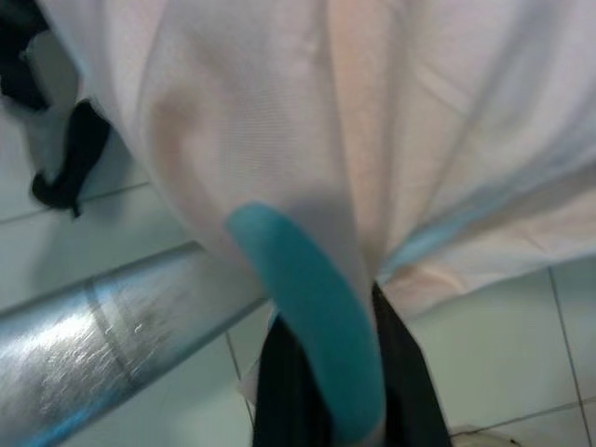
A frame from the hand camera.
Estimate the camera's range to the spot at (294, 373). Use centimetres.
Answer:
Somewhere near 6.5 centimetres.
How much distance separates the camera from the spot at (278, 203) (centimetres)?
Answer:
It's roughly 6.8 centimetres from the lens.
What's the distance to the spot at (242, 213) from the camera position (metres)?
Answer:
It's about 0.063 metres away.
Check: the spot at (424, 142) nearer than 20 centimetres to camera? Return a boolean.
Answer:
True
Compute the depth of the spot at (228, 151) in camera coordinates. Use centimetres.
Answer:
It's about 6.8 centimetres away.
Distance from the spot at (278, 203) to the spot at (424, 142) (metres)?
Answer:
Approximately 0.039 metres.
